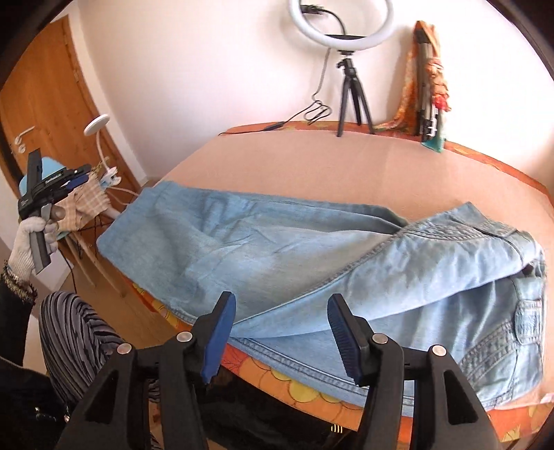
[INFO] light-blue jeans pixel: (277, 249)
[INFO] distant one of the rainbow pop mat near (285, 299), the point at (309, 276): not in this picture
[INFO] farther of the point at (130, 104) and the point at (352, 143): the point at (130, 104)
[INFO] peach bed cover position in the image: (311, 162)
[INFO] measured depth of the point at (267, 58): 0.460 m
